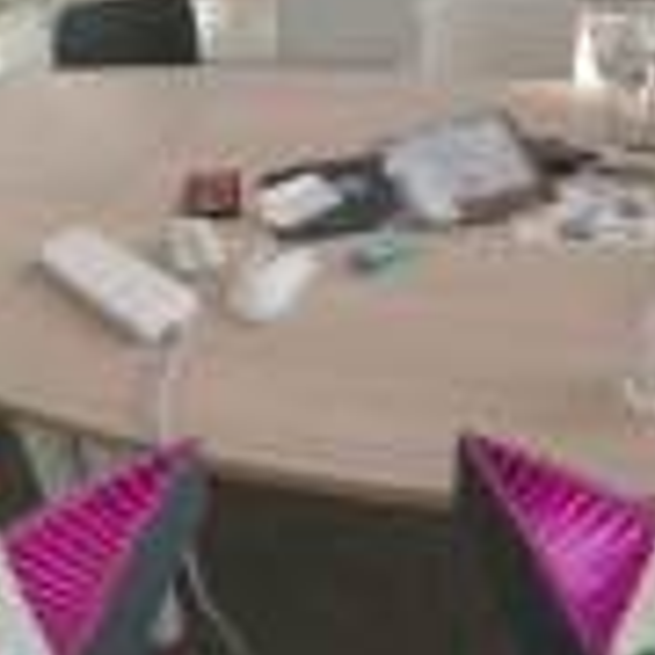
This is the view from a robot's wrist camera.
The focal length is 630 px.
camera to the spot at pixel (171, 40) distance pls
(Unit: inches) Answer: approximately 65.4 in
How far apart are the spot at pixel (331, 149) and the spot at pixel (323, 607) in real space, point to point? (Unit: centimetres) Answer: approximately 88.7 cm
